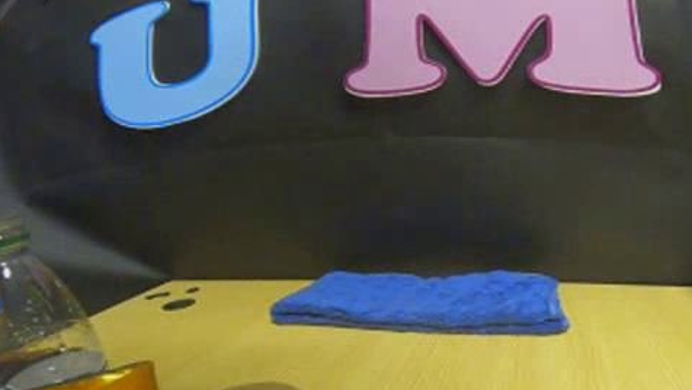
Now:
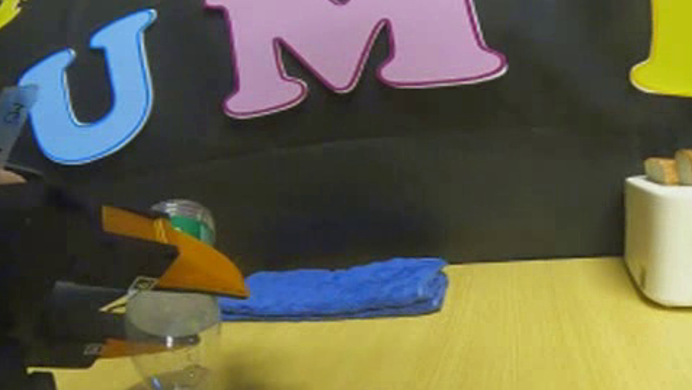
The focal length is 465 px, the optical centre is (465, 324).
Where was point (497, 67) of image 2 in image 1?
[652, 84]
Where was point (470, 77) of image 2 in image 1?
[622, 90]
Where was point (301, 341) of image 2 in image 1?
[424, 351]
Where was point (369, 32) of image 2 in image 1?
[527, 26]
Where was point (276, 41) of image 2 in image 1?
[421, 18]
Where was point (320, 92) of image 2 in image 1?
[460, 80]
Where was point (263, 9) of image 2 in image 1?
out of view
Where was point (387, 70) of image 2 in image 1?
[539, 68]
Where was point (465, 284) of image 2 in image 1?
[583, 304]
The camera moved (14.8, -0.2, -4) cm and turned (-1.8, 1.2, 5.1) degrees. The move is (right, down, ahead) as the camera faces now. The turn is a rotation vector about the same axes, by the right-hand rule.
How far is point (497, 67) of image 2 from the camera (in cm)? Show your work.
Match in image 1: (652, 84)
Lens distortion: too large to triangulate
Depth by eye ≈ 53.5 cm
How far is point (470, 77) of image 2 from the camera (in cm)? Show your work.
Match in image 1: (622, 90)
Lens distortion: too large to triangulate
Depth by eye ≈ 54.6 cm
